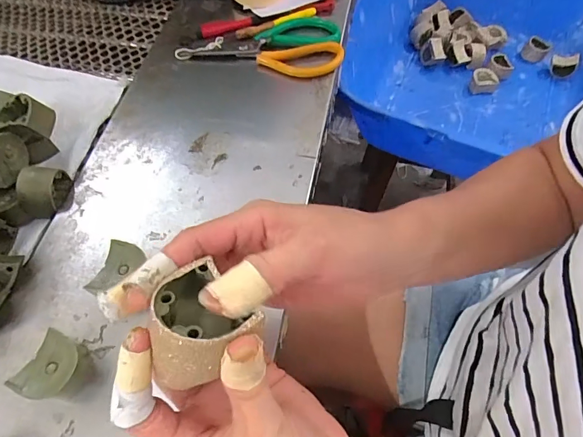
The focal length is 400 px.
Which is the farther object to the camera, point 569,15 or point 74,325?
point 569,15

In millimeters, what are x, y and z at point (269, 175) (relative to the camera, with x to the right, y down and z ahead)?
(-22, -43, 398)

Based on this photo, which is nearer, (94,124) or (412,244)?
(412,244)

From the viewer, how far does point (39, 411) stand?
0.291m

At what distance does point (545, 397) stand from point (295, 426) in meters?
0.126

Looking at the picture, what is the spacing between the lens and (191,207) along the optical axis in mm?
384

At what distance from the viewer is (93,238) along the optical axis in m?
0.368

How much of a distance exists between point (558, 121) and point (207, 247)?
83.1 cm

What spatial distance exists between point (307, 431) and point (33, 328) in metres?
0.255

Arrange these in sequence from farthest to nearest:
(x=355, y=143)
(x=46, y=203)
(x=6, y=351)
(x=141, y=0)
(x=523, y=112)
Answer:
1. (x=355, y=143)
2. (x=523, y=112)
3. (x=141, y=0)
4. (x=46, y=203)
5. (x=6, y=351)

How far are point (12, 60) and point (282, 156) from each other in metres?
0.382

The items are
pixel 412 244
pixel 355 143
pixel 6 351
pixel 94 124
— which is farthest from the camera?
pixel 355 143

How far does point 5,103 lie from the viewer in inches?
15.34

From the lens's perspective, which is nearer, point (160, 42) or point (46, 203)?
point (46, 203)

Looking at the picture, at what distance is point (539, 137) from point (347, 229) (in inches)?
29.04

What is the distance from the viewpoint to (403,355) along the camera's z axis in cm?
42.1

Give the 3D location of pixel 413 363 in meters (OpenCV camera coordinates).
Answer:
(0.129, 0.153, 0.420)

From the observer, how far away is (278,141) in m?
0.419

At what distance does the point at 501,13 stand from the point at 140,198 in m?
0.884

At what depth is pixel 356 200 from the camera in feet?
4.043

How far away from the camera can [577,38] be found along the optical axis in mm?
845

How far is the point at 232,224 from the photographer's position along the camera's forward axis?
0.207 metres

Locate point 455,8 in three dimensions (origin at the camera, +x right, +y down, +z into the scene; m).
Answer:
(0.363, -0.465, 0.878)
